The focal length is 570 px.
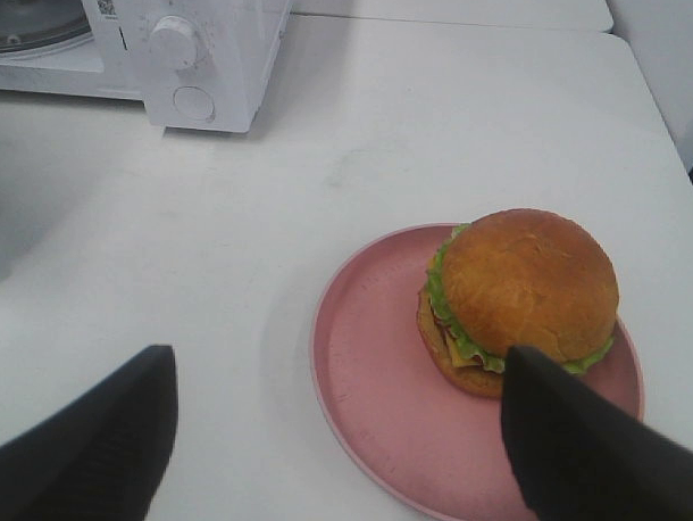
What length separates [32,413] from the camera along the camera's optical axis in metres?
0.367

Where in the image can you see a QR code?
[103, 0]

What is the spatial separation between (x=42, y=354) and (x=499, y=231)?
31.4cm

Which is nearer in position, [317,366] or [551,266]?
[551,266]

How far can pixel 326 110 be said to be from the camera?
56.8 cm

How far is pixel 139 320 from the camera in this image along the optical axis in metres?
0.412

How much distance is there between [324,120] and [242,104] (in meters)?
0.097

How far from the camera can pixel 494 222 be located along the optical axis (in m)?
0.346

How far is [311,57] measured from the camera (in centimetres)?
62.7

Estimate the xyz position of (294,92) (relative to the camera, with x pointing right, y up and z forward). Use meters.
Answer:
(-0.054, 0.175, 0.586)

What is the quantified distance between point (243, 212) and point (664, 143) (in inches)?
15.96

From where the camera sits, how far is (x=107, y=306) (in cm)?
41.8

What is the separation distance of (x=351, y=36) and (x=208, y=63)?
0.814ft

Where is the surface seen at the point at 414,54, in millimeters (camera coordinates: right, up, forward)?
(77, 234, 637)

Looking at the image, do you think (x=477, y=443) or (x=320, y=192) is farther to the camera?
(x=320, y=192)

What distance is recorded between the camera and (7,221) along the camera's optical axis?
18.38 inches

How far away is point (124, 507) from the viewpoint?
0.094m

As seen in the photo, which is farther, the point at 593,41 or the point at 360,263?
the point at 593,41
